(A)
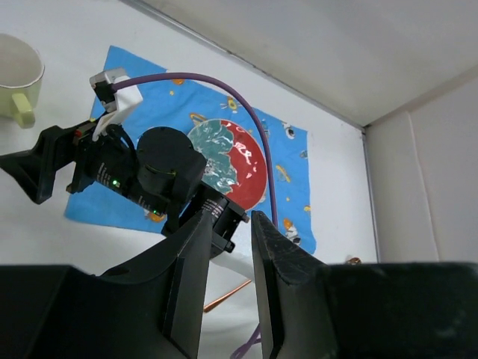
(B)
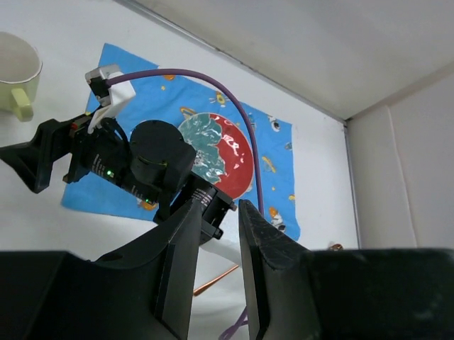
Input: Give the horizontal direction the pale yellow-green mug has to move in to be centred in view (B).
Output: right
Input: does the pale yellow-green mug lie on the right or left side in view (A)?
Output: left
